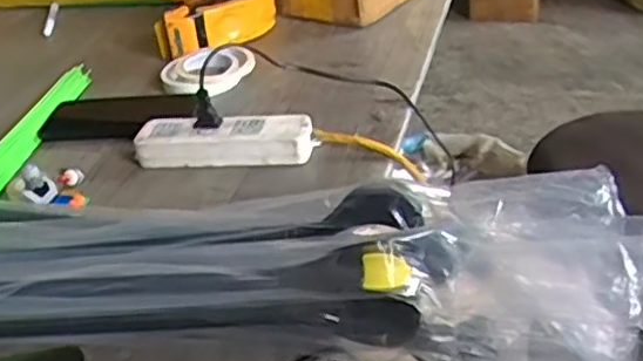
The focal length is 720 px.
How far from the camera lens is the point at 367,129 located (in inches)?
28.80

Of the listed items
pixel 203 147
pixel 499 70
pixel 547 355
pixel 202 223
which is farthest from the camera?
pixel 499 70

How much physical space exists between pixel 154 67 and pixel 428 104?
1.123 m

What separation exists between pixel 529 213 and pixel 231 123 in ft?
1.048

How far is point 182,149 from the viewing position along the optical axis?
68.5 cm

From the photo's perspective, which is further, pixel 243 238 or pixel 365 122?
pixel 365 122

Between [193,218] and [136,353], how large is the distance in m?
0.105

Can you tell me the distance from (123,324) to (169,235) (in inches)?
3.07

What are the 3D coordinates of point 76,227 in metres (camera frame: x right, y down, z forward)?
(-0.191, 0.037, 0.569)

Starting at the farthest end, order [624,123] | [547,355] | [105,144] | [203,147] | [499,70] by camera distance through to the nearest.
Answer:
[499,70], [624,123], [105,144], [203,147], [547,355]

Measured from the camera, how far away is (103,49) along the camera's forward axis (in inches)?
36.87

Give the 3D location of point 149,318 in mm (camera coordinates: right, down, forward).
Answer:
(-111, 89, 472)

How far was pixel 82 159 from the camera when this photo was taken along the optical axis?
0.727 meters

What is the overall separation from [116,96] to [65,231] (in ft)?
1.005

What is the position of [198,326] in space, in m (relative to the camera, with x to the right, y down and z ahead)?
(-0.080, 0.095, 0.476)

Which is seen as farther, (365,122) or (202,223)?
(365,122)

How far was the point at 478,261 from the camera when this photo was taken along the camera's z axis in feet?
1.623

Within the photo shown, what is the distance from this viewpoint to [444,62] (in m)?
1.926

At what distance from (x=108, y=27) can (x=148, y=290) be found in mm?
622

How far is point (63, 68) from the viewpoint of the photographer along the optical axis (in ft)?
2.982

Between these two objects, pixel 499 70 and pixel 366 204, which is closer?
pixel 366 204

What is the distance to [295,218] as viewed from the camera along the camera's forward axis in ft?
1.716

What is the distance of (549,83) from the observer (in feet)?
5.810
